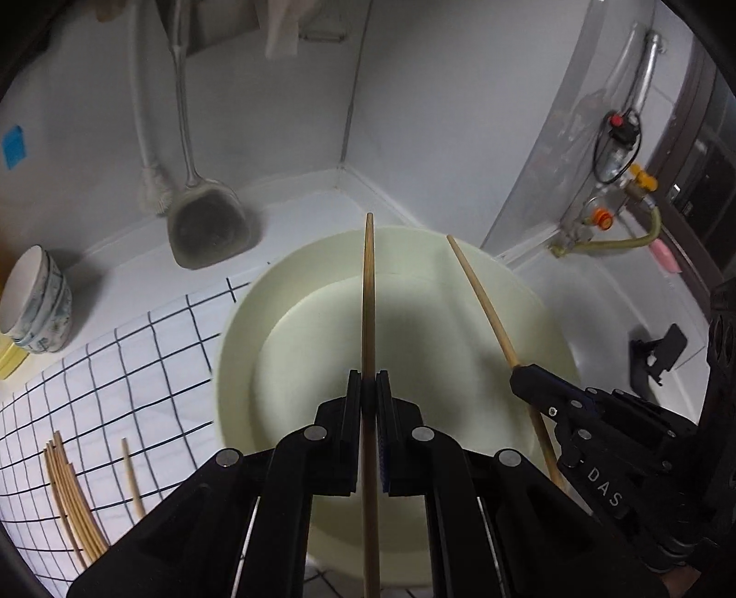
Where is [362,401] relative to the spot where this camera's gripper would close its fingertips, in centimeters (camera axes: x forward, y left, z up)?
(-2.1, 0.2, -0.3)

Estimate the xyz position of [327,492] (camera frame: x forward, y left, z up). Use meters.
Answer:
(0.064, 0.011, -0.050)

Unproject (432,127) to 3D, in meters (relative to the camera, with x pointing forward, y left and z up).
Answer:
(0.252, -0.068, 0.193)

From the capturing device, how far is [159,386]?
0.663 ft

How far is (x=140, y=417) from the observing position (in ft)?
0.592

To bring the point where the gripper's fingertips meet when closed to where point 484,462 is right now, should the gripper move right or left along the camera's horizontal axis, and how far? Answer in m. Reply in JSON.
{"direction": "right", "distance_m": 0.035}

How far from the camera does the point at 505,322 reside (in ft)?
0.901

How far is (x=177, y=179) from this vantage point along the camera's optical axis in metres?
0.257

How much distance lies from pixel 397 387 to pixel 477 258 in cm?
14.7

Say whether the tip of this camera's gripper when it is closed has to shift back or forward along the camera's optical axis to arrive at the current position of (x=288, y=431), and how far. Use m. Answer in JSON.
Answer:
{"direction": "forward", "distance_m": 0.059}

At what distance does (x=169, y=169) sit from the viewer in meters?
0.242

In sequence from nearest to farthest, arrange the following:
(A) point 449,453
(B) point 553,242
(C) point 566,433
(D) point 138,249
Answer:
(A) point 449,453
(C) point 566,433
(D) point 138,249
(B) point 553,242

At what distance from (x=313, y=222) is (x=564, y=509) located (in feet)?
1.255

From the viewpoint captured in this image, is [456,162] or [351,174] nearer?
[456,162]

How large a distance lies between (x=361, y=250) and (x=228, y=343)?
150mm

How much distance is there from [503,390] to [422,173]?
24.9 cm

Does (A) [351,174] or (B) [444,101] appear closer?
(B) [444,101]

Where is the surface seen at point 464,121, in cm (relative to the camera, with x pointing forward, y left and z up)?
(21.8, -9.3, 18.0)

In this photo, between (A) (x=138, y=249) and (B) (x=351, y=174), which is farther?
(B) (x=351, y=174)

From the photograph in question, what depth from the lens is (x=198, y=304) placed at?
0.241m

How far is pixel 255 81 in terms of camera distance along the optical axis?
0.228 meters

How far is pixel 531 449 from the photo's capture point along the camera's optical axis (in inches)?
8.01

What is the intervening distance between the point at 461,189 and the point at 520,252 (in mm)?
151

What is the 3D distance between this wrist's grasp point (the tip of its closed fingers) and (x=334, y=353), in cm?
10.7

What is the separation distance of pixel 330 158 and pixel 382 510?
0.440m

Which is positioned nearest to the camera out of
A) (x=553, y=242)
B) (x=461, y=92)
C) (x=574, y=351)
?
(x=461, y=92)

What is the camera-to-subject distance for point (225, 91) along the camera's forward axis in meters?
0.217
